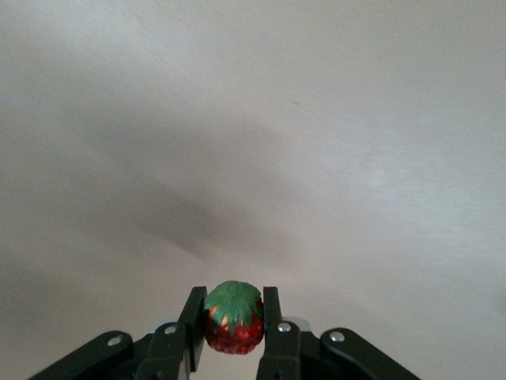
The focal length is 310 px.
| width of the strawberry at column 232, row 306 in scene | 2.5 centimeters |
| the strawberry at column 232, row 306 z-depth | 13.2 centimeters |
